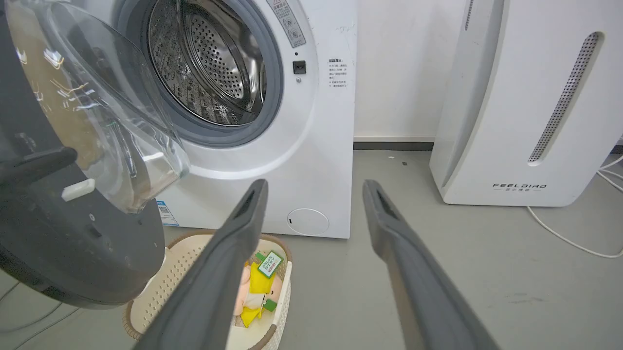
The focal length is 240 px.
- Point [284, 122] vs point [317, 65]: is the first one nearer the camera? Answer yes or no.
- no
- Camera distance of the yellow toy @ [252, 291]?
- I'd say 19.6 in.
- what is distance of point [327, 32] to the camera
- It's 14.5 in away.
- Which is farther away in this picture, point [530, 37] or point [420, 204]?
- That would be point [420, 204].
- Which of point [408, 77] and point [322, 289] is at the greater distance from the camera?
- Point [408, 77] is more distant.
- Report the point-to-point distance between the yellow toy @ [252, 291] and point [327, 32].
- Around 20.0 in.
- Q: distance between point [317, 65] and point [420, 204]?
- About 23.2 in apart.
